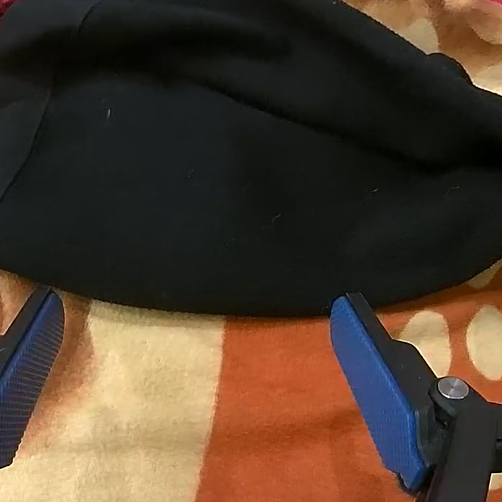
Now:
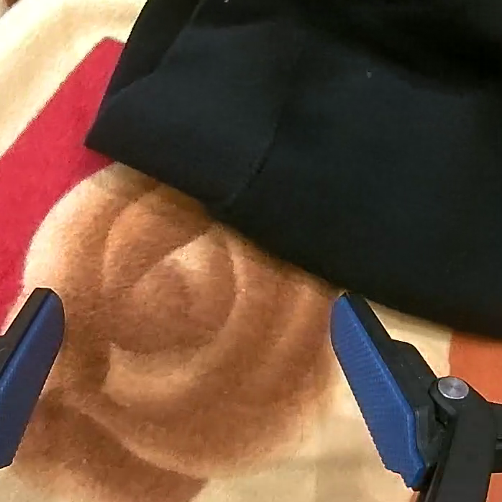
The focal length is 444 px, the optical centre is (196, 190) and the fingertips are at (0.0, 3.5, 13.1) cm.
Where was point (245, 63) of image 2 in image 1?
out of view
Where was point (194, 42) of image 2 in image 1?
out of view
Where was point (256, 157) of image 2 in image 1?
out of view
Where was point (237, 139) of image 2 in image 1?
out of view
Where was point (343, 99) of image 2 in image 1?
[85, 145]
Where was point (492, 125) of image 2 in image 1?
[248, 131]
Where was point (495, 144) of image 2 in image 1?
[251, 148]
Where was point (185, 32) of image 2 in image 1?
out of view
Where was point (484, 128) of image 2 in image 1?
[239, 135]
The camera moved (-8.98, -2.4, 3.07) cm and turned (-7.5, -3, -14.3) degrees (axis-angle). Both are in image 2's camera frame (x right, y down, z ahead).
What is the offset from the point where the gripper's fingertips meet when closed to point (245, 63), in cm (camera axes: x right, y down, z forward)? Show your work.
In image 1: out of view, so can't triangulate
Depth by eye ≈ 15.3 cm
Right of the camera ≈ 1.8 cm
Down from the camera ≈ -4.5 cm
From the fingertips = (right, down, depth) - fingertips = (1.8, -4.5, 15.3) - (0.0, 3.5, 13.1) = (1.8, -8.0, 2.2) cm
Between the fingers? no
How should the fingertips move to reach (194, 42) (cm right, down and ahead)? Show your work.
In image 1: out of view, so can't triangulate
Depth by eye ≈ 15.8 cm
Right of the camera ≈ -0.1 cm
Down from the camera ≈ -5.5 cm
From the fingertips = (right, down, depth) - fingertips = (-0.1, -5.5, 15.8) - (0.0, 3.5, 13.1) = (-0.1, -9.0, 2.7) cm
Between the fingers? no
